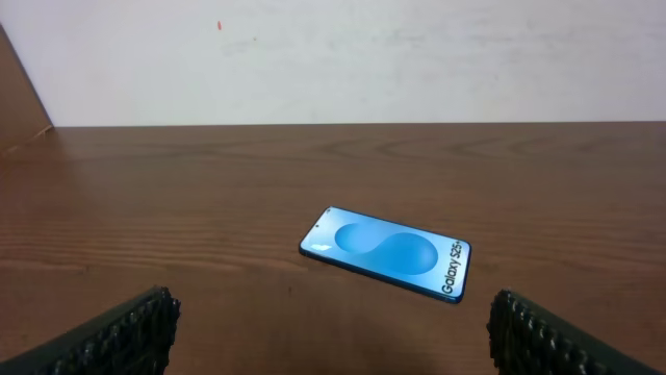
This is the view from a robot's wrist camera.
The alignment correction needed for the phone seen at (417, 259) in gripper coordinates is 8 centimeters to the right and 13 centimeters down.
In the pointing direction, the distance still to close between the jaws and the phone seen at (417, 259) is 18 centimeters.
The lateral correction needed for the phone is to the right.
